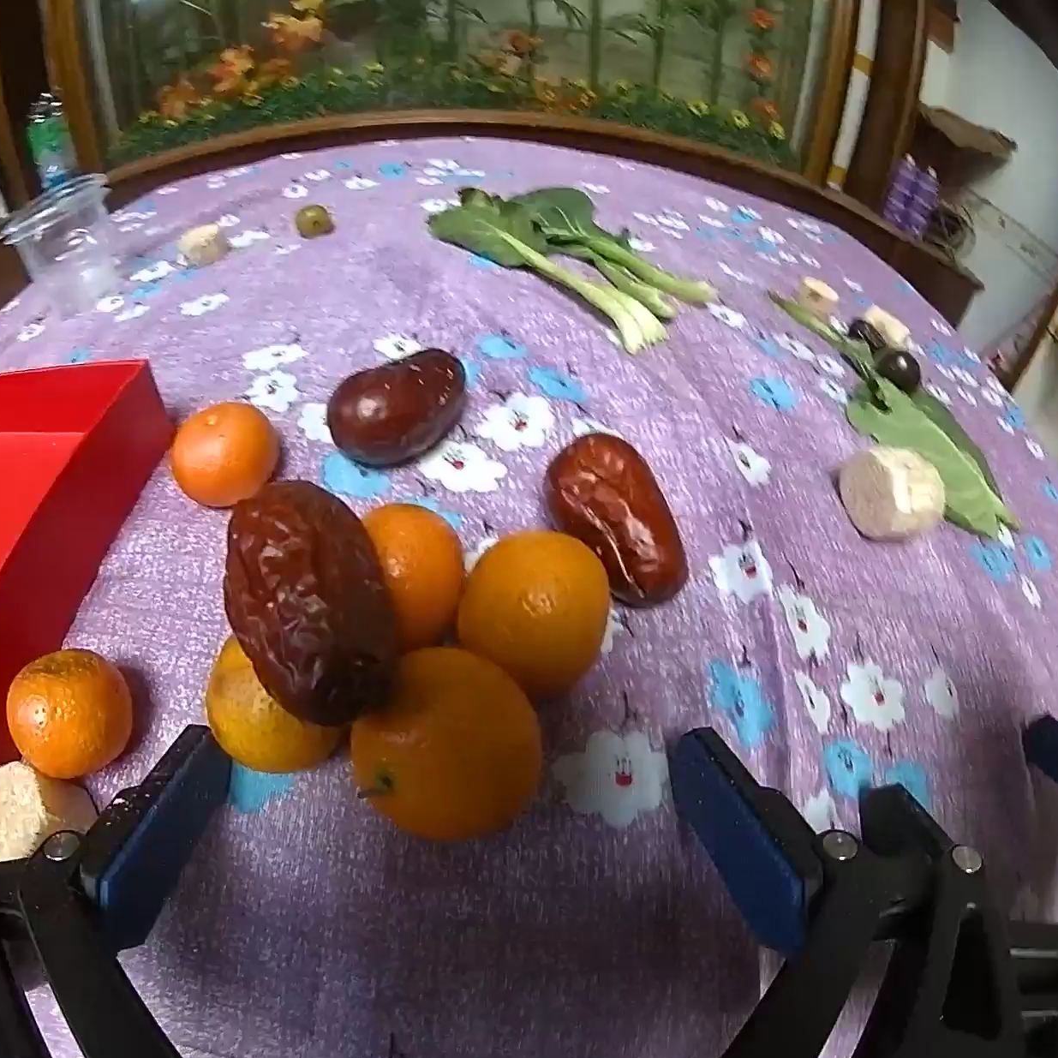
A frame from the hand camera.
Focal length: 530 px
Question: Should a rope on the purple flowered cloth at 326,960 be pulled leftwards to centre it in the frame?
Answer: no

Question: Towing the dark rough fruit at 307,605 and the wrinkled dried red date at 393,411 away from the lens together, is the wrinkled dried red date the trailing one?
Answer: no

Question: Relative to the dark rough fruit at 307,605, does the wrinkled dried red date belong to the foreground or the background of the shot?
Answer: the background

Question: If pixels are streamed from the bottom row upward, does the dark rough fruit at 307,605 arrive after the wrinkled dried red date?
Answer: no

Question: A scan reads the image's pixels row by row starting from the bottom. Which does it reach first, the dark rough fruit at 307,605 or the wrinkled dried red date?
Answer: the dark rough fruit

